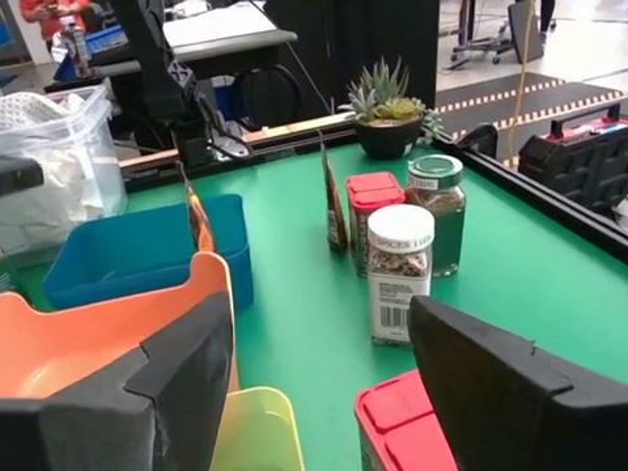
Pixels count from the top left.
How far back from the lens is the surface at (x=232, y=67)?
1: 502 centimetres
2: 235 centimetres
3: 110 centimetres
4: 1073 centimetres
Answer: 3: 110 centimetres
What's the length of the vector from the surface at (x=136, y=309) to the surface at (x=359, y=232)?
1: 11 centimetres
2: 21 centimetres
Answer: 2: 21 centimetres
Distance of the surface at (x=471, y=298) from the lens?
1: 18 centimetres
2: 39 centimetres
Answer: 2: 39 centimetres
Find the depth of the surface at (x=359, y=232).
1: 21 centimetres
2: 40 centimetres
Answer: 2: 40 centimetres
The surface at (x=287, y=68) farther than the surface at (x=136, y=309) by?
1: 230 centimetres
2: 458 centimetres
3: 115 centimetres
Answer: 3: 115 centimetres
Give me the range from the camera to the surface at (x=49, y=183).
1: 46 centimetres
2: 24 centimetres
Answer: 1: 46 centimetres
how far apart the surface at (x=353, y=72) and the surface at (x=49, y=183)
1: 116 centimetres
2: 60 centimetres
3: 31 centimetres
4: 222 centimetres
Answer: 4: 222 centimetres
Range to the surface at (x=353, y=72)?
1: 116 centimetres
2: 244 centimetres
3: 168 centimetres
4: 80 centimetres
Answer: 2: 244 centimetres
